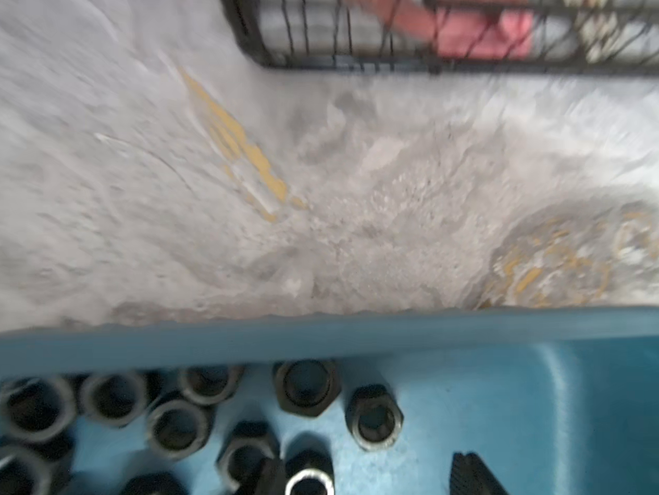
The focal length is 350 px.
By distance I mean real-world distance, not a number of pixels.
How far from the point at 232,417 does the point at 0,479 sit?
0.063 m

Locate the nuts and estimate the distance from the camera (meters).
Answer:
[306,492], 0.116 meters

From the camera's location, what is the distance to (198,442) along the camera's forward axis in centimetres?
10.9

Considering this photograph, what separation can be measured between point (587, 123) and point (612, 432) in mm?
105

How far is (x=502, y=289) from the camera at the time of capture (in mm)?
127

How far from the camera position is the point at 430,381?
0.122 m

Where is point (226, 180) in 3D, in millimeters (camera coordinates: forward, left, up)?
(120, 33, 20)

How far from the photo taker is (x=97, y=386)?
0.355 feet

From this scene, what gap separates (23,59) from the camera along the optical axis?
0.116 meters

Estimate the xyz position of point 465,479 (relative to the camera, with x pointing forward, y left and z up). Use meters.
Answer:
(0.076, -0.032, -0.051)

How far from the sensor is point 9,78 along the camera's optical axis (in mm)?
116

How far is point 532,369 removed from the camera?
0.123 meters

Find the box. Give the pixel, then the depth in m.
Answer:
(635, 436), 0.096 m

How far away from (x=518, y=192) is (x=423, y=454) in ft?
0.322

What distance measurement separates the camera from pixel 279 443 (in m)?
0.119

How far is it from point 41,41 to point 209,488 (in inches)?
5.48
